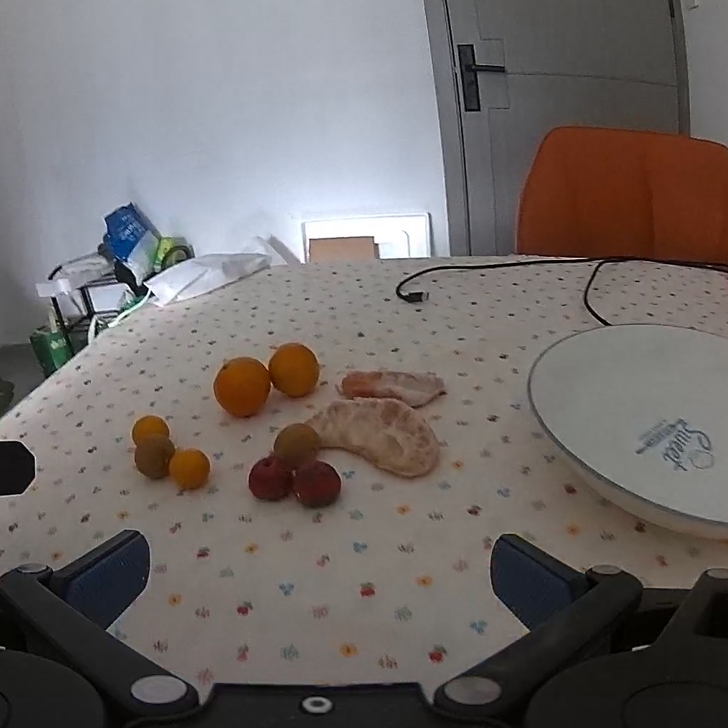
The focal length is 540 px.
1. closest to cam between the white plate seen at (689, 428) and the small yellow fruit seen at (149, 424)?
the white plate
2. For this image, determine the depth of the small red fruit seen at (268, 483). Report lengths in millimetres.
291 mm
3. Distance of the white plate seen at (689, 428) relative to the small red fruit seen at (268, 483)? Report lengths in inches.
10.3 in
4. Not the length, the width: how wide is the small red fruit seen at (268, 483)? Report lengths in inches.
1.0 in
